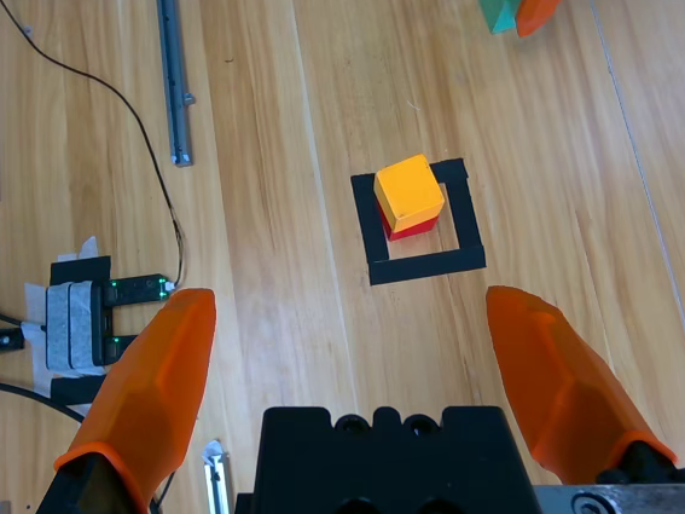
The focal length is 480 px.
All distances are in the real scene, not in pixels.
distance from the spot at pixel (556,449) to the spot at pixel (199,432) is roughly 14in
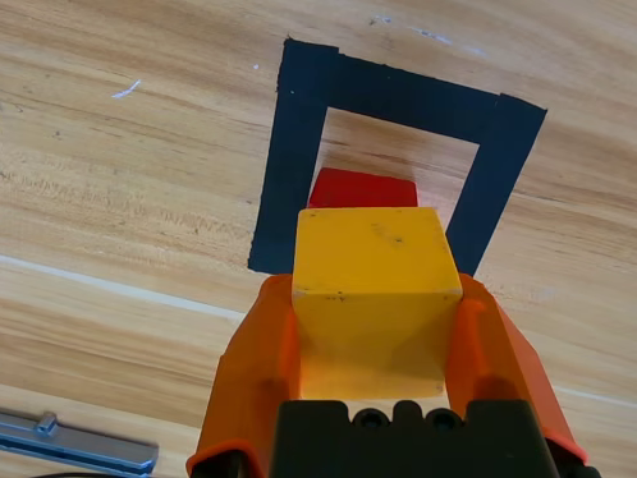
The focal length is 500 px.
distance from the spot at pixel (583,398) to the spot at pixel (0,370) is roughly 13in
